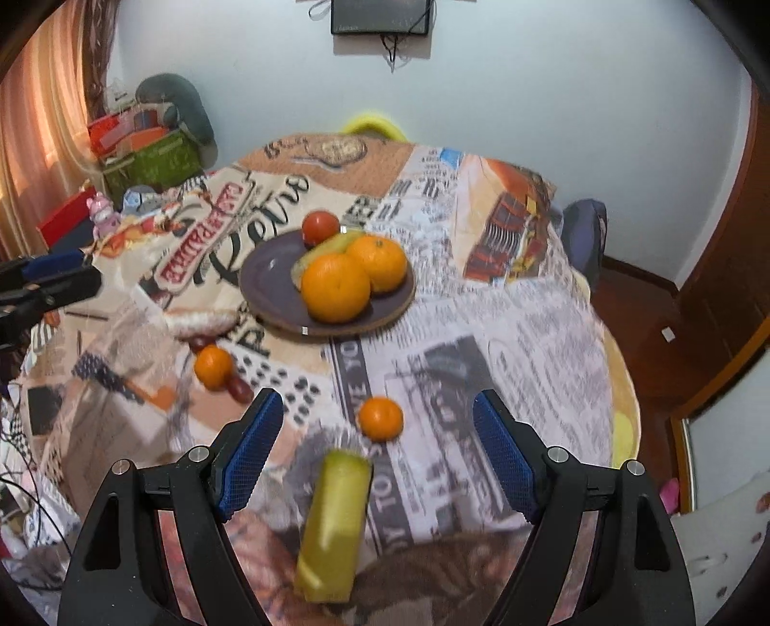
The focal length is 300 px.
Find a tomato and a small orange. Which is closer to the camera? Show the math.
Tomato: pixel (319, 225), depth ≈ 34.7 cm
Small orange: pixel (380, 418), depth ≈ 20.9 cm
Depths: 20.9 < 34.7
Closer to the camera: small orange
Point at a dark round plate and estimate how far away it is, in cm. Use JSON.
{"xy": [274, 301], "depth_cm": 29.4}
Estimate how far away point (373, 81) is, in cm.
98.6
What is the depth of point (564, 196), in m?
1.168
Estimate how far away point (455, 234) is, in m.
0.396
